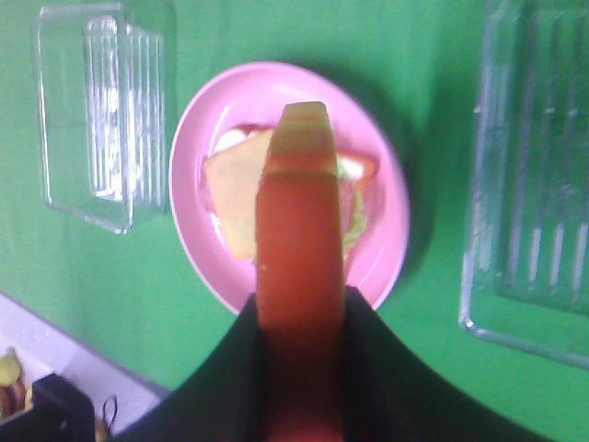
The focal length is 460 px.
How far off is pixel (67, 351) from pixel (306, 388)?
A) 127.9 centimetres
B) 90.3 centimetres
A
How far off is pixel (240, 367) from pixel (119, 128)?
A) 60.4 centimetres
B) 42.5 centimetres
C) 85.9 centimetres
D) 122.1 centimetres
B
How far off is pixel (107, 399) from pixel (532, 183)?
A) 47.7 centimetres
B) 104.2 centimetres
C) 153.9 centimetres
D) 70.5 centimetres
B
Estimate the extra distance from the camera to pixel (532, 183) compared with pixel (240, 367).
A) 10.0 centimetres
B) 18.4 centimetres
C) 63.0 centimetres
D) 34.1 centimetres
B
Which is more close to camera, pixel (306, 388) or pixel (119, 128)?
A) pixel (306, 388)
B) pixel (119, 128)
A
I'd like the distance from the camera to pixel (371, 403).
A) 7.1 centimetres
B) 3.3 centimetres
A
Give me the range from the camera to pixel (67, 351).
A) 167.1 centimetres
B) 117.9 centimetres
B
